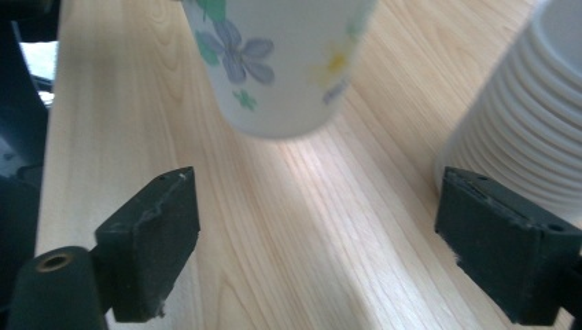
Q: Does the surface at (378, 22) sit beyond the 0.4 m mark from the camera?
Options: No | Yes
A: No
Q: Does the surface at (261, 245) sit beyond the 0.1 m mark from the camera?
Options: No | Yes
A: Yes
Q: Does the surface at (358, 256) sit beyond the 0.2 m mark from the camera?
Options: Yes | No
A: No
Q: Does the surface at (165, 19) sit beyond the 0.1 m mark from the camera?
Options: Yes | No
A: Yes
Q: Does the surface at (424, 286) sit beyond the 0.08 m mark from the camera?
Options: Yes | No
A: Yes
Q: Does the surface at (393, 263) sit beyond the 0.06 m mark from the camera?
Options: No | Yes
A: Yes
